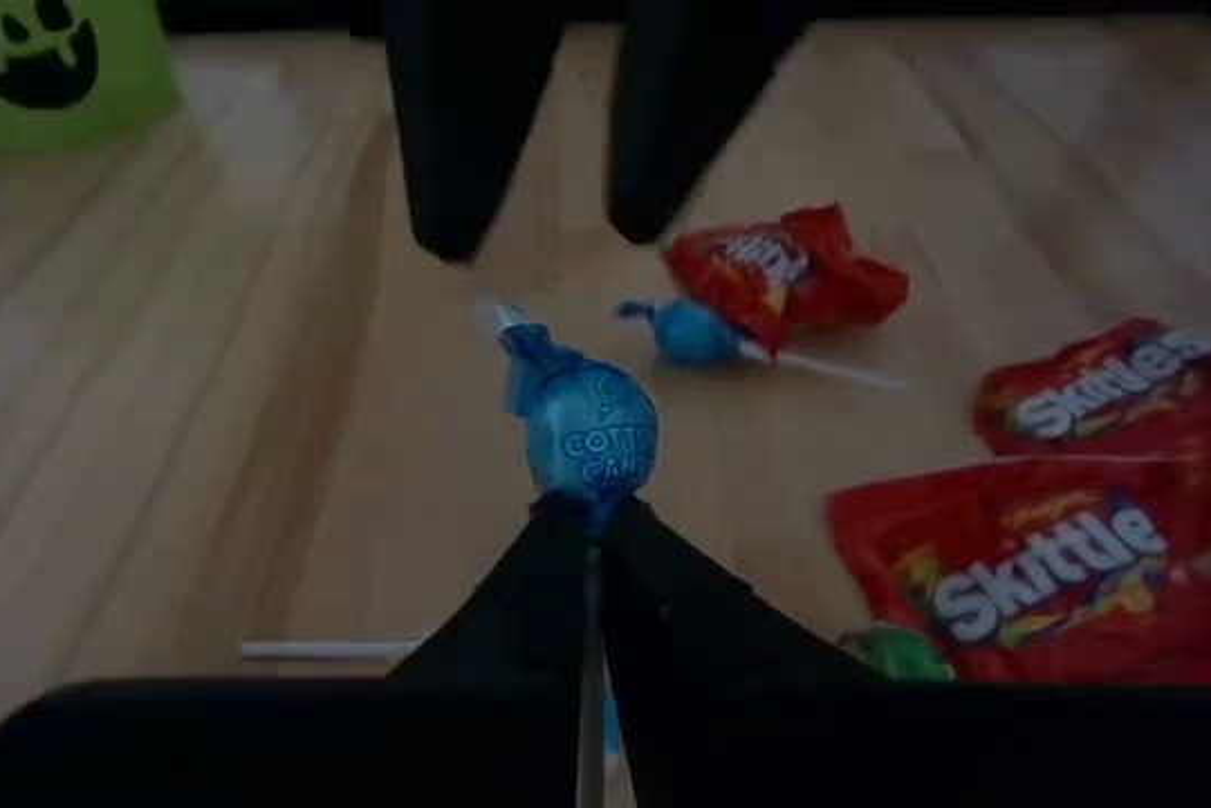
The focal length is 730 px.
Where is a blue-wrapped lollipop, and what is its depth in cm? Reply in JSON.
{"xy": [581, 405], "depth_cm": 10.4}
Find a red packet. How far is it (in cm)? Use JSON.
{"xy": [777, 272], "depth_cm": 23.6}
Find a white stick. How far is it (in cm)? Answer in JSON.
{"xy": [267, 652], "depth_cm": 17.2}
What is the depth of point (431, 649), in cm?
6.3
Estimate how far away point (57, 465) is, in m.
0.214
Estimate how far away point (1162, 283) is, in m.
0.255
